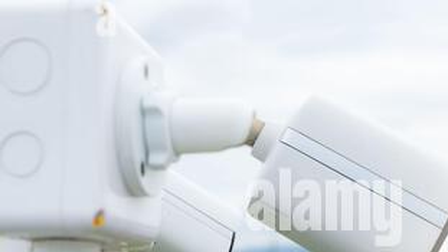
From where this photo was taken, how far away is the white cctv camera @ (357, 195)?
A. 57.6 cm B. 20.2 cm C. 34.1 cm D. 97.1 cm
D. 97.1 cm
